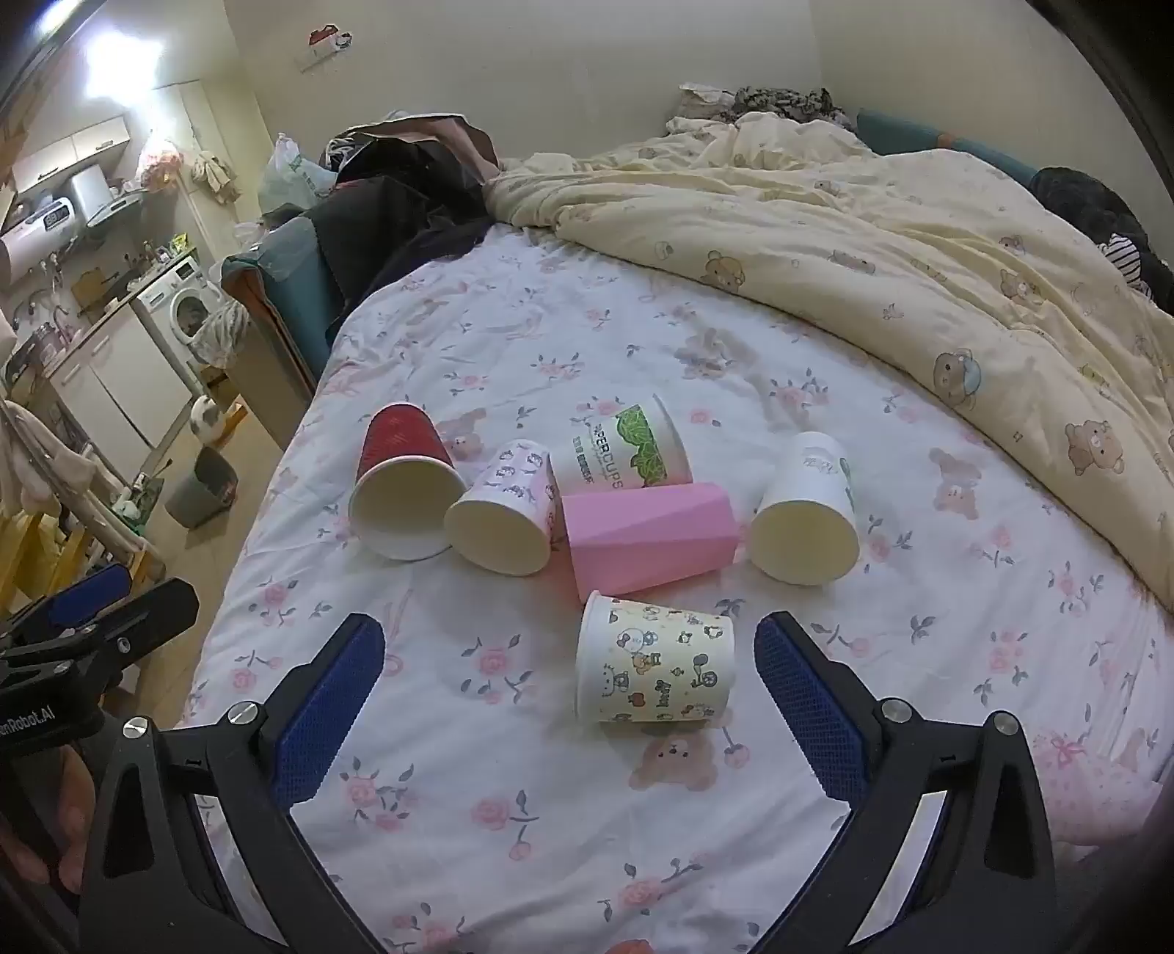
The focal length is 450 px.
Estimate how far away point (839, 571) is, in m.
0.231
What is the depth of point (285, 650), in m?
0.272
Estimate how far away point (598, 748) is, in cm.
21.2
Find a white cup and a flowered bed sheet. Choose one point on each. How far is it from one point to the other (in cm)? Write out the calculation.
White cup: at (503, 521), depth ≈ 26.7 cm
Flowered bed sheet: at (470, 820), depth ≈ 19.1 cm
Gap across the image ≈ 16.0 cm
Depth gap = 26.7 - 19.1 = 7.6 cm
Distance = √(gap across the image² + depth gap²) = √(16.0² + 7.6²) = 17.7 cm
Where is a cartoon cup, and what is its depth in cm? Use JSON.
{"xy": [646, 664], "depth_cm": 18.7}
